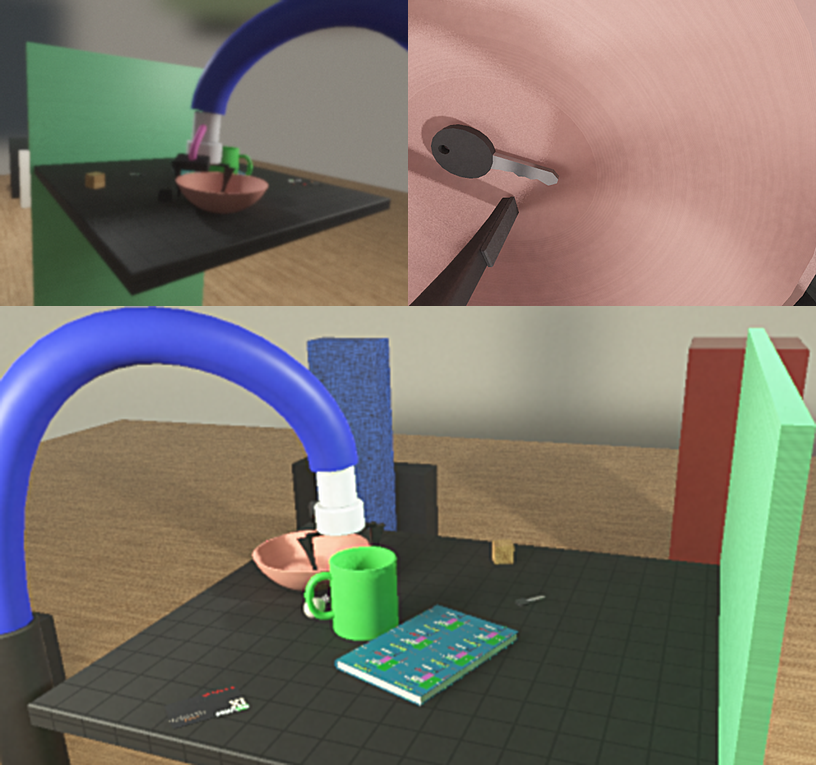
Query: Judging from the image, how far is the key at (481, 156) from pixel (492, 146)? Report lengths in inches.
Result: 0.2 in
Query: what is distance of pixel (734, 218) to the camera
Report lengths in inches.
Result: 2.7 in
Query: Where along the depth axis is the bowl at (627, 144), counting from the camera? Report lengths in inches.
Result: 3.5 in
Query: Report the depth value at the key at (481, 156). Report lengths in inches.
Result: 3.6 in
